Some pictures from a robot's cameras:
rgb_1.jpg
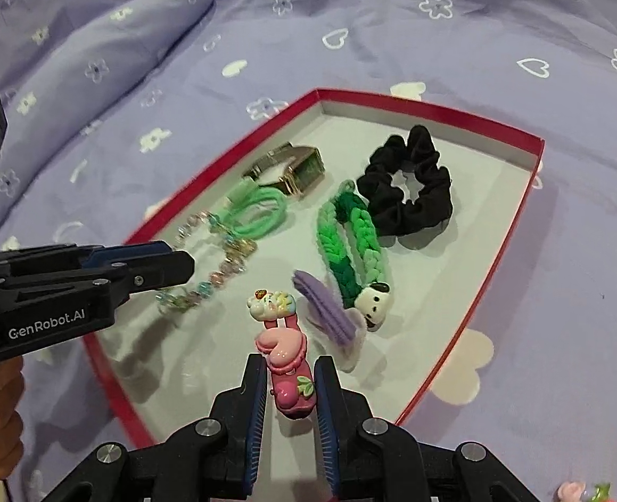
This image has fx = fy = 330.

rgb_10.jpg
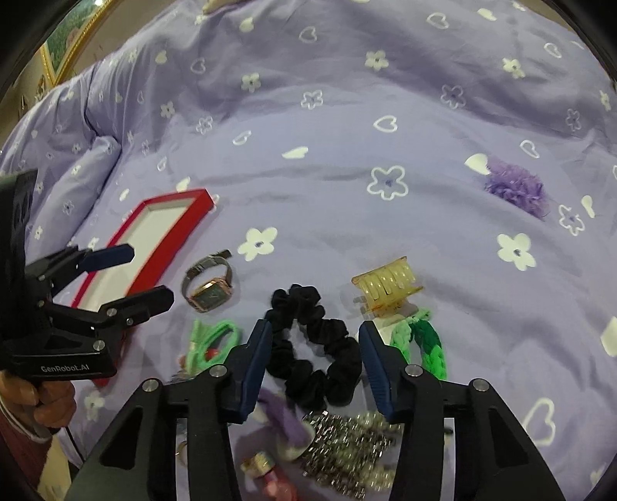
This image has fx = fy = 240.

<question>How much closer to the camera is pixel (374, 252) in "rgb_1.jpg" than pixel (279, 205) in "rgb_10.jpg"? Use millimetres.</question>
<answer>86 millimetres</answer>
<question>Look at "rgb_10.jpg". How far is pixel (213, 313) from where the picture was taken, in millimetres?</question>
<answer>about 194 millimetres</answer>
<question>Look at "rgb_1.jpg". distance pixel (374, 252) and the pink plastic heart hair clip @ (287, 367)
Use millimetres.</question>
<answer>about 80 millimetres</answer>
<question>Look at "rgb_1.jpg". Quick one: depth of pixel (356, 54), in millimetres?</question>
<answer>about 334 millimetres</answer>
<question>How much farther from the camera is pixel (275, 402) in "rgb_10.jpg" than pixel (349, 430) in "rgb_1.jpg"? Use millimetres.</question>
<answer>50 millimetres</answer>
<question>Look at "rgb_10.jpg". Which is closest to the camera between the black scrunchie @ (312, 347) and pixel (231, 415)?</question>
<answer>pixel (231, 415)</answer>
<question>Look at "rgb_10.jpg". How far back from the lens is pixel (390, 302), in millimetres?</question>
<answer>about 145 millimetres</answer>
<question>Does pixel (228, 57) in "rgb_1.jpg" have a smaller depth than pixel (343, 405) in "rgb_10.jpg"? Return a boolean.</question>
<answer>false</answer>
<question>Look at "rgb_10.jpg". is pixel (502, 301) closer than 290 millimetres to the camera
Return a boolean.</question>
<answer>true</answer>
